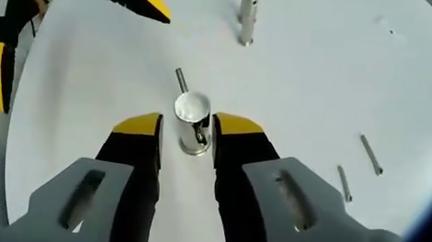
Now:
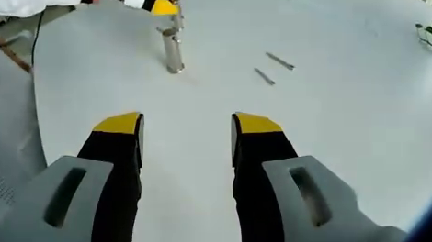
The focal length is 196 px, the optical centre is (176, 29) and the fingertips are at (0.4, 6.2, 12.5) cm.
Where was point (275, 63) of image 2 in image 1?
[366, 156]
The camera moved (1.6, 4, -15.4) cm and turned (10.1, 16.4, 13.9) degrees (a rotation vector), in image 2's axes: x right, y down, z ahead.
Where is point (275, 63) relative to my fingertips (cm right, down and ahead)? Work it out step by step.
In image 1: (366, 156)
Lens distortion: too large to triangulate
Depth: about 26.3 cm
Right of the camera: about 14.7 cm
Down from the camera: about 5.2 cm
Offset = (right, down, depth) - fingertips = (14.7, 5.2, 26.3) - (0.4, 6.2, 12.5) = (14.3, -1.0, 13.8) cm
If I closed now, would that point be between the fingertips? no
